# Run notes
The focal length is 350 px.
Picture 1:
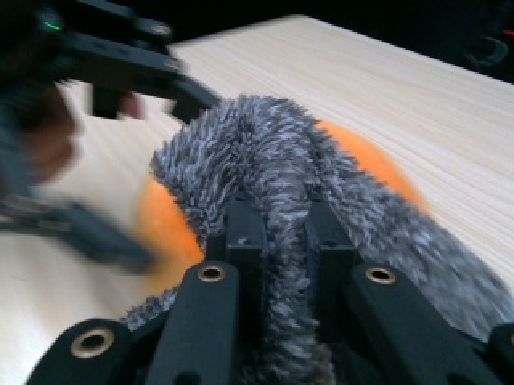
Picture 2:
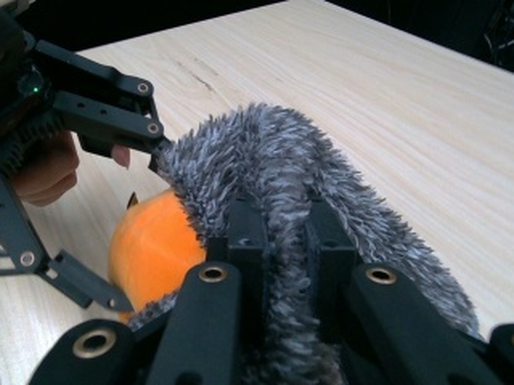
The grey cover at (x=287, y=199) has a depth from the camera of 3.6 inches.
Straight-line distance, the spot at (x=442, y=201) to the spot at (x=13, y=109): 11.8 inches.
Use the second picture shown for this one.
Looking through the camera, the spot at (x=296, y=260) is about 3.3 inches away.
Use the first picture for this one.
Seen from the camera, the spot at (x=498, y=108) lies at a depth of 16.0 inches.
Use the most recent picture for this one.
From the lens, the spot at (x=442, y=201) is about 11.6 inches away.
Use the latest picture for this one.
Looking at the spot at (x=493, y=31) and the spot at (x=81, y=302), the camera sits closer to the spot at (x=81, y=302).
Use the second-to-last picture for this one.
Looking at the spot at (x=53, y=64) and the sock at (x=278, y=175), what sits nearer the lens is the sock at (x=278, y=175).
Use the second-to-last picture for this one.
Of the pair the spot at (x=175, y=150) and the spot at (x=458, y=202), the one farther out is the spot at (x=458, y=202).
